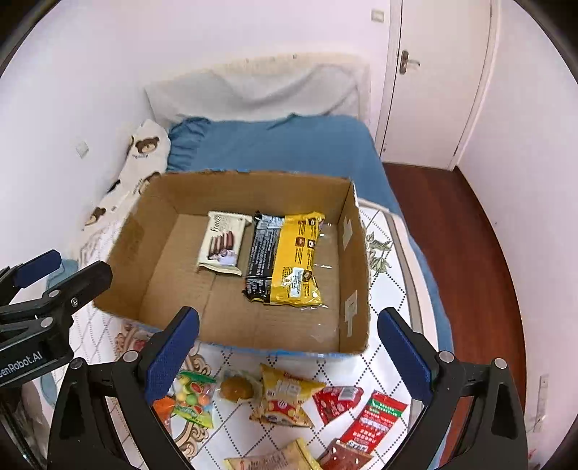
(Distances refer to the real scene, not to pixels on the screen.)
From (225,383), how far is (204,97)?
1.527 m

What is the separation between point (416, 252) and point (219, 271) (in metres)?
0.360

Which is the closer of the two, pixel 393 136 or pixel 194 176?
pixel 194 176

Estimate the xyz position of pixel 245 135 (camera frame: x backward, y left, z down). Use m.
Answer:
(-1.173, 0.239, -0.630)

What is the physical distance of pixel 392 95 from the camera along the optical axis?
1155mm

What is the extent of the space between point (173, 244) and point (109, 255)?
0.137 meters

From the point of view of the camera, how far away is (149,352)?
0.215ft

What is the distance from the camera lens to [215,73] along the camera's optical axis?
1.029 metres

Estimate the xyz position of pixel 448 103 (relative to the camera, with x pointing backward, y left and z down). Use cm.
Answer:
(-107.6, -119.7, -105.0)

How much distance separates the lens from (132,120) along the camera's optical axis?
1.035m

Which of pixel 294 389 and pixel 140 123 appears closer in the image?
pixel 294 389

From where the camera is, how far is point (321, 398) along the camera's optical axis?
0.236 meters

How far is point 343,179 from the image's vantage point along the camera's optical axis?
318 millimetres

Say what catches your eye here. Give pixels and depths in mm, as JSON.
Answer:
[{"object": "cardboard box", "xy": [173, 195], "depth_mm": 363}]

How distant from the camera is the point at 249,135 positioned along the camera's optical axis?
1.176m

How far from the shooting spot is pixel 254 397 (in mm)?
242

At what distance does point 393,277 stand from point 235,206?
28.7cm

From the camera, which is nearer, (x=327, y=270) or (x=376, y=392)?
(x=376, y=392)
